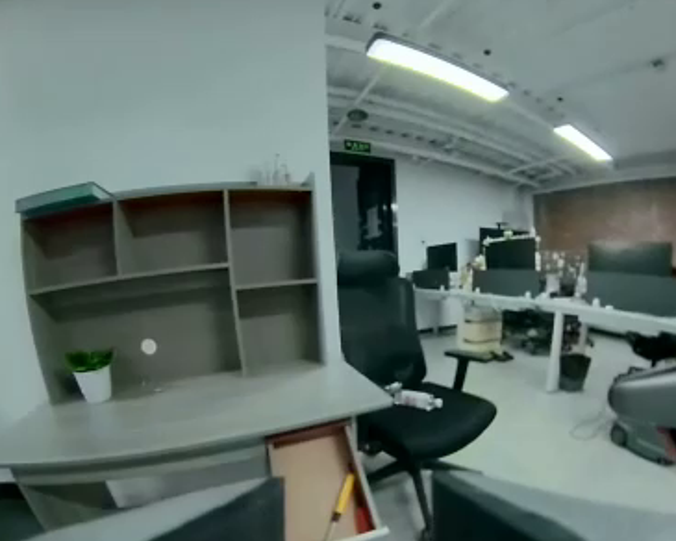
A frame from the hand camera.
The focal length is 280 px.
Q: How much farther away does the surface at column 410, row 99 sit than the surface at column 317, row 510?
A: 88.0 in
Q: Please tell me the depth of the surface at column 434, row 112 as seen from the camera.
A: 109.8 in
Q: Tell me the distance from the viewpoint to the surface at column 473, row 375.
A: 90.8 in
